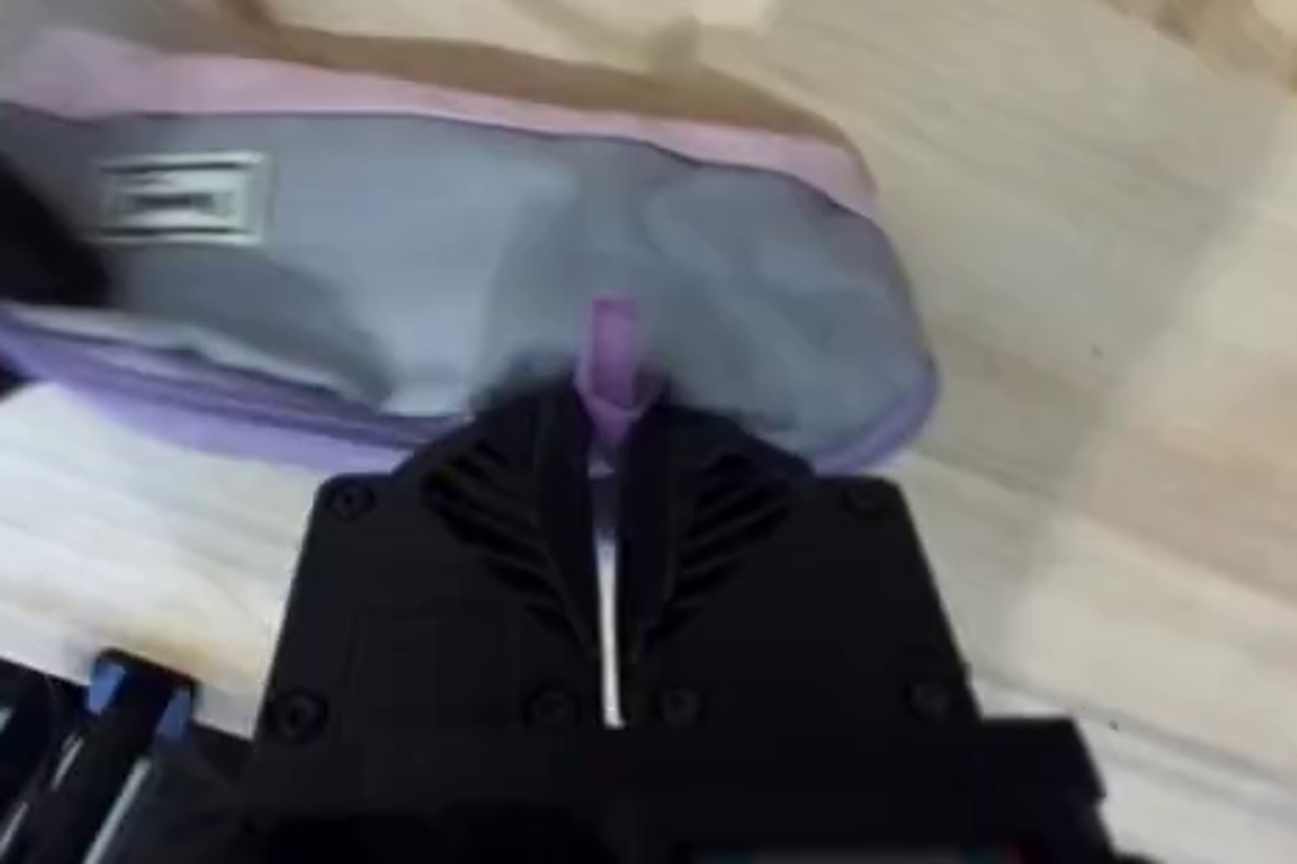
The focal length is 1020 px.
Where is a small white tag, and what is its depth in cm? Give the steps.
Pixel: (180, 197)
Endpoints: (102, 198), (264, 198)
Apparent span = 264 - 102 = 162 px
True span ≈ 3.6 cm
Depth = focal length · true span / apparent span = 1020 · 3.6 / 162 = 22.7 cm
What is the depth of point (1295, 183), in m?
0.246
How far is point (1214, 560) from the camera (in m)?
0.325
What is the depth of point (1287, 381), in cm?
28.0
